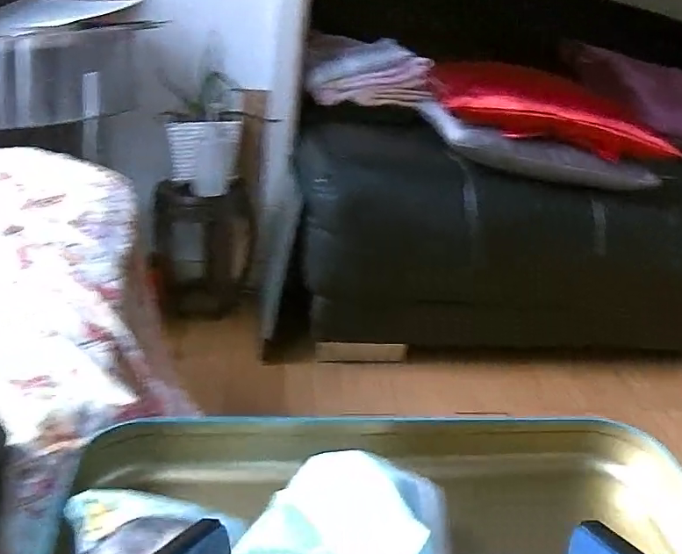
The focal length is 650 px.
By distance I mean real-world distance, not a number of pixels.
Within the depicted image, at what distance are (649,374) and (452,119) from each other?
0.622 m

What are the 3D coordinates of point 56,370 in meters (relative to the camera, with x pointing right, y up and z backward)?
(-0.169, -0.050, -0.361)

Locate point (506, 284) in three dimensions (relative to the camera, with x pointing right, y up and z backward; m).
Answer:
(0.275, -0.009, -1.077)

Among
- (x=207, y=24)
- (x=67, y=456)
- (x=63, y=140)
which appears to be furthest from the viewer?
(x=207, y=24)

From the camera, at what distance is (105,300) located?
0.470 meters

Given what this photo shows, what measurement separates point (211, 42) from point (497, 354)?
811 mm

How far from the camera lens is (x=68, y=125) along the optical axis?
951 mm

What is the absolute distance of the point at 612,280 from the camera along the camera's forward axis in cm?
109.2

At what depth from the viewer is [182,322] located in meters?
1.247

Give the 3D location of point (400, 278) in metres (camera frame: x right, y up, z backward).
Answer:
(0.096, -0.002, -1.058)

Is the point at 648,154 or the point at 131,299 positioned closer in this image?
the point at 131,299

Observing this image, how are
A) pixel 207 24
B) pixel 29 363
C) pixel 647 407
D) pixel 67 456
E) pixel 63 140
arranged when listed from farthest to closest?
pixel 207 24 > pixel 647 407 > pixel 63 140 > pixel 29 363 > pixel 67 456

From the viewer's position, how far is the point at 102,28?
0.911 metres

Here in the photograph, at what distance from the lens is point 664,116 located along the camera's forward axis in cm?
193.2

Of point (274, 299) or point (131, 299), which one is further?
point (274, 299)

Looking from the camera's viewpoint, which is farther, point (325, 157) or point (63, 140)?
point (325, 157)

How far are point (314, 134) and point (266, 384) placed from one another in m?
0.473

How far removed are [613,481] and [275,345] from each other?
0.889m

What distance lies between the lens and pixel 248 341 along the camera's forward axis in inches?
47.04

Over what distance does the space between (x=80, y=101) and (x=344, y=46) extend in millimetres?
670

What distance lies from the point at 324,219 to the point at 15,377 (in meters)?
0.698

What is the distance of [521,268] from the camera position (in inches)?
41.76

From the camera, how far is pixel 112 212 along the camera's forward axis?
0.646m
